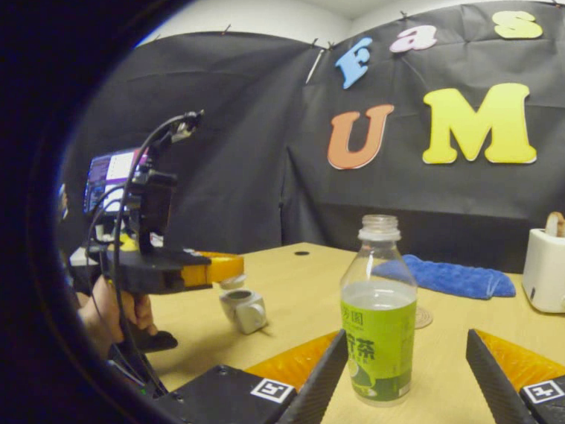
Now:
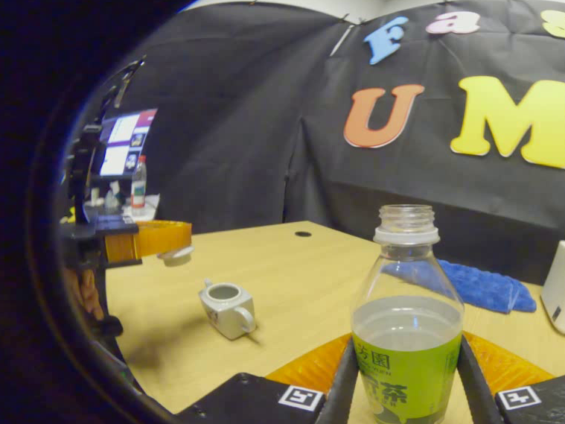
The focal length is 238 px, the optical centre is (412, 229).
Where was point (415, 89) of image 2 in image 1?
[386, 109]
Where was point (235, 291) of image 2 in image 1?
[249, 293]
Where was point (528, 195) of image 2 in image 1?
[496, 193]
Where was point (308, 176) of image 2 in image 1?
[300, 201]
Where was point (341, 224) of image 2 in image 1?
[334, 242]
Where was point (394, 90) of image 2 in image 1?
[368, 112]
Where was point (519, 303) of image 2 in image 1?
[498, 289]
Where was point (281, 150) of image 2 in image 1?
[273, 178]
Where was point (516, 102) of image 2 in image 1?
[475, 109]
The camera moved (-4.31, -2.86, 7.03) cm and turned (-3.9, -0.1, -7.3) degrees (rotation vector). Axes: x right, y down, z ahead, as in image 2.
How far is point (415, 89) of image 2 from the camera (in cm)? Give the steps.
In image 1: (386, 109)
Lens distortion: too large to triangulate
Depth by eye ≈ 71.1 cm
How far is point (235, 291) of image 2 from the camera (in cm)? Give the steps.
In image 1: (249, 293)
Lens distortion: too large to triangulate
Depth by eye ≈ 24.4 cm
